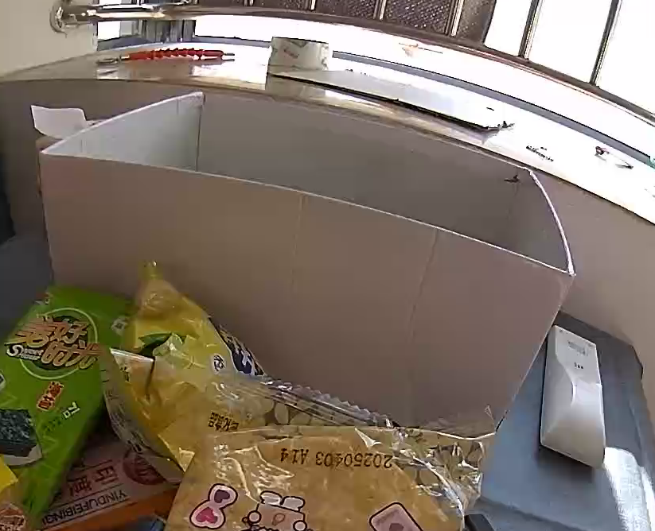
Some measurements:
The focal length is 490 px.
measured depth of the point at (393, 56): 89 centimetres.
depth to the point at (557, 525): 22 centimetres.
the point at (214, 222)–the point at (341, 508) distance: 16 centimetres.
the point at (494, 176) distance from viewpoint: 38 centimetres.
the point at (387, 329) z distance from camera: 24 centimetres.
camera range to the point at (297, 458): 11 centimetres.
